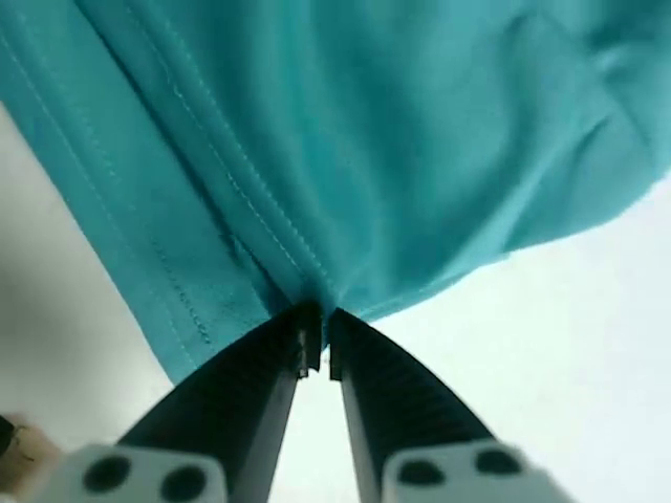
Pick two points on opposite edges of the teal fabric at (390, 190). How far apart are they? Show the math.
Real size ≈ 16.1 cm
Endpoints: (61, 190), (645, 190)
Size in pixels = 645 − 61 = 584 px
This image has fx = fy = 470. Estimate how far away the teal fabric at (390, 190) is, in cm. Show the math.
Distance from the camera = focal length × real size / size in pixels = 470 × 16.1 / 584 = 13.0 cm
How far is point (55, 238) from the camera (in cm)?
12.3
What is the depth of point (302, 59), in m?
0.117
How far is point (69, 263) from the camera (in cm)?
12.5
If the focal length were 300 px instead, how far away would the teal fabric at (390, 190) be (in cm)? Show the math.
Distance from the camera = focal length × real size / size in pixels = 300 × 16.1 / 584 = 8.3 cm
